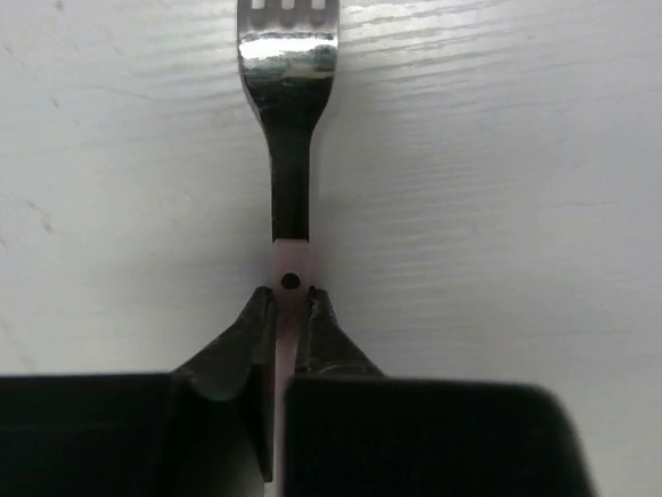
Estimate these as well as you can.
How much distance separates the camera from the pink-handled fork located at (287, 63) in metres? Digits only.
0.115

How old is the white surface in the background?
Can't tell from the photo.

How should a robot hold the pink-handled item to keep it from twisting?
Grip it firmly by the flat sides of its handle and move it slowly.

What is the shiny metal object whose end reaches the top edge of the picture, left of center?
It is a fork with a pink handle.

